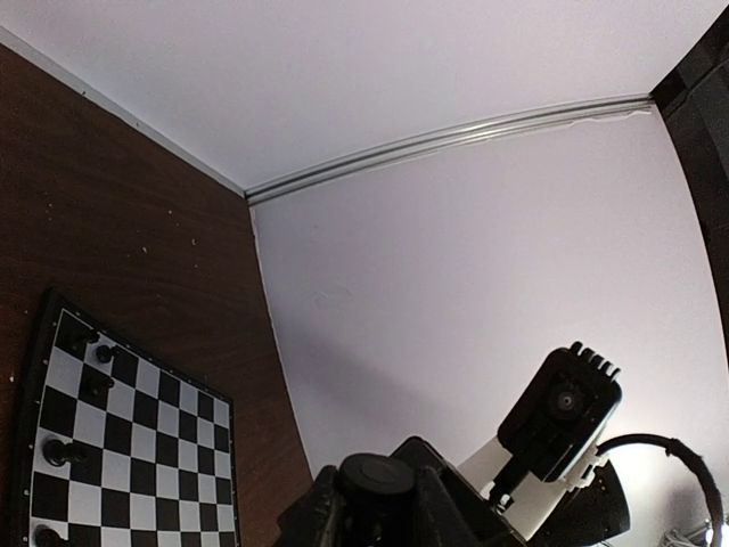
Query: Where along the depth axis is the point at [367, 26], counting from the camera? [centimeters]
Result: 39.9 centimetres.
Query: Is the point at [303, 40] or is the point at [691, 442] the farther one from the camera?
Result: The point at [691, 442].
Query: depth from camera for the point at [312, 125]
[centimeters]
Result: 60.2 centimetres.
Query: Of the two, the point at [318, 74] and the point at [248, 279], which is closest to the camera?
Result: The point at [318, 74].
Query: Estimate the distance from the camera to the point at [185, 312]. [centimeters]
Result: 43.4 centimetres.
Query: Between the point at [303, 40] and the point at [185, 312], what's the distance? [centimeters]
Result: 36.4 centimetres.
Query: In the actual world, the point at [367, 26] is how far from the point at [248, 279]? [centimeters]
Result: 45.0 centimetres.
